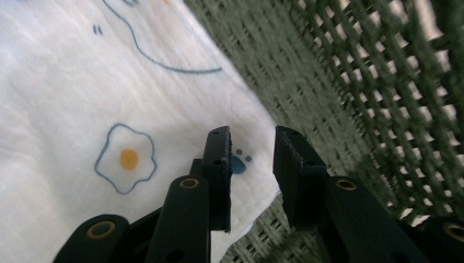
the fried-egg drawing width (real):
0.025 m.
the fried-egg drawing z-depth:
0.113 m.
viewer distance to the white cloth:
0.101 m.
